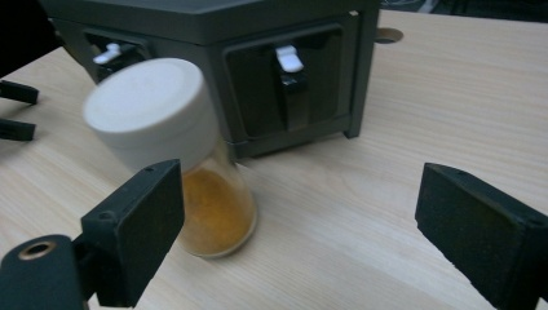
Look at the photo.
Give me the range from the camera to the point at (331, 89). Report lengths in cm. 23.0 centimeters
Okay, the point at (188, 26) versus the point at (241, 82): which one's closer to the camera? the point at (188, 26)
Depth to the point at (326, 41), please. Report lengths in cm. 19.8 centimeters
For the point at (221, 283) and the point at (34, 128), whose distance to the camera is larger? the point at (34, 128)
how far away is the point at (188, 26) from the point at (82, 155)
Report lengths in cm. 22.4 centimeters
